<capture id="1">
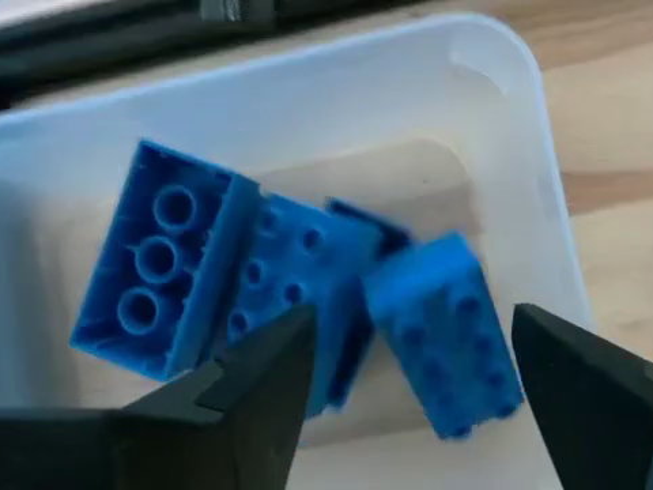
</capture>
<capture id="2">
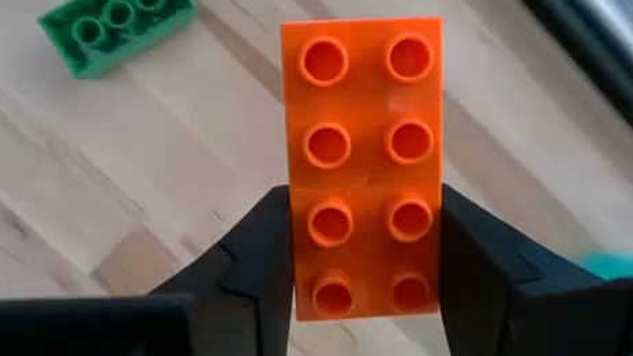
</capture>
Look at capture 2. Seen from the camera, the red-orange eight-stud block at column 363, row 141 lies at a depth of 9 centimeters.
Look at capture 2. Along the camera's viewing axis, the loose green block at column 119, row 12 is 21 centimeters out.
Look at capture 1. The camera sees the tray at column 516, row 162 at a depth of 17 centimeters.
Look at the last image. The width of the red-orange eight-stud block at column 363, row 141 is 3 centimeters.
